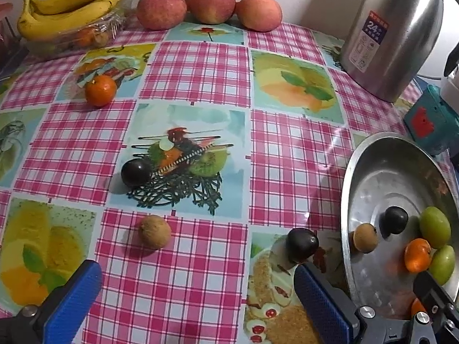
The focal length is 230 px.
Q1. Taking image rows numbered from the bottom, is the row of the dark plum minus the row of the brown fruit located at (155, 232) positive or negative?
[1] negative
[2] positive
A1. [2] positive

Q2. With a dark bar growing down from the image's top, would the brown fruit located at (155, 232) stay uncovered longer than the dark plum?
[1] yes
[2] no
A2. [1] yes

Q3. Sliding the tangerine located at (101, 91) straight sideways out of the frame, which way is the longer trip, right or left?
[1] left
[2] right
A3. [2] right

